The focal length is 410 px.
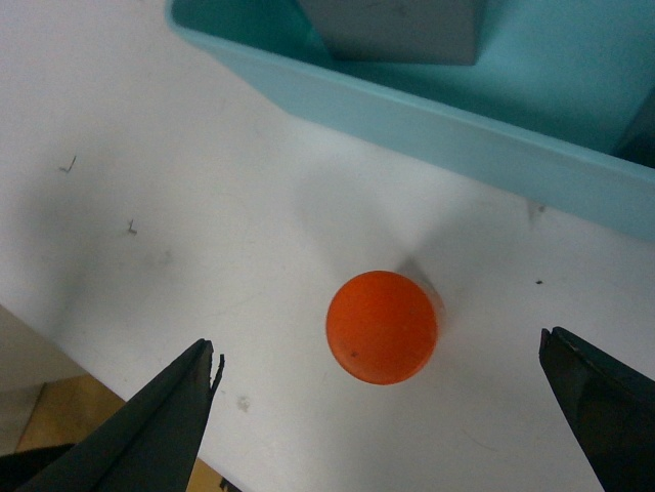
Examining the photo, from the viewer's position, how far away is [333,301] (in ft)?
0.565

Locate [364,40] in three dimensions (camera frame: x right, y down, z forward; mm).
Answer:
(21, -122, 234)

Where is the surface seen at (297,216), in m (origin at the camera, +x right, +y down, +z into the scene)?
(-0.020, -0.022, 0.268)

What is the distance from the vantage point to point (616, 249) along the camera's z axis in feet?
0.695

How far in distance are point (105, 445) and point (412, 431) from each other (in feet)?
0.661

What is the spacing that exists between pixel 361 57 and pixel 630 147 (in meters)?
0.156

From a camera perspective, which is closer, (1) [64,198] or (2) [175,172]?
(2) [175,172]

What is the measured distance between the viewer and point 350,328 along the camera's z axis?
0.168 m

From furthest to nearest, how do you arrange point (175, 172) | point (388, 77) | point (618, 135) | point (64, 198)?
point (64, 198)
point (175, 172)
point (388, 77)
point (618, 135)

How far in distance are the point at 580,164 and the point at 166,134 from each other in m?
0.279

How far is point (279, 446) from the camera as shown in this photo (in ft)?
0.837

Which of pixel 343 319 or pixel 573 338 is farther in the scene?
pixel 343 319

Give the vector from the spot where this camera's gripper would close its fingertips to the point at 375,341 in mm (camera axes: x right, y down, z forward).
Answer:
(11, 14, 64)

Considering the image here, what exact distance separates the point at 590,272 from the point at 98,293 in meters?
0.334

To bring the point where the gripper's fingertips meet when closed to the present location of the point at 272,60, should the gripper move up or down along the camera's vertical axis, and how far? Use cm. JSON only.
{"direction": "up", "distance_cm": 9.9}

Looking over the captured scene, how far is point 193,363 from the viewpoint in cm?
8.8

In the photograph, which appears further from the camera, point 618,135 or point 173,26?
point 618,135

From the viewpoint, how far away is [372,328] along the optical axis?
165 mm

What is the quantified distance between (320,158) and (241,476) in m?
0.212

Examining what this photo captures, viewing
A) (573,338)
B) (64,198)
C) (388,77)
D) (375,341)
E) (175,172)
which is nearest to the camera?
(573,338)

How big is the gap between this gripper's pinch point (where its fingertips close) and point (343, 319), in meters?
0.069

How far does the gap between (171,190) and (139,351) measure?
4.74 inches

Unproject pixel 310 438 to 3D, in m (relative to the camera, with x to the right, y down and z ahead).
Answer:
(-0.011, 0.115, 0.250)

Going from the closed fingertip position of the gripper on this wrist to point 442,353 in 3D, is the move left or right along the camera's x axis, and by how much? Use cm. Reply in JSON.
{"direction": "right", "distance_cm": 5.8}

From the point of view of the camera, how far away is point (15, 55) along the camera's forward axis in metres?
0.375

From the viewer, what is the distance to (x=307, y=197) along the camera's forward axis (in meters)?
0.268

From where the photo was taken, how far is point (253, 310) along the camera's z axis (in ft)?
0.890
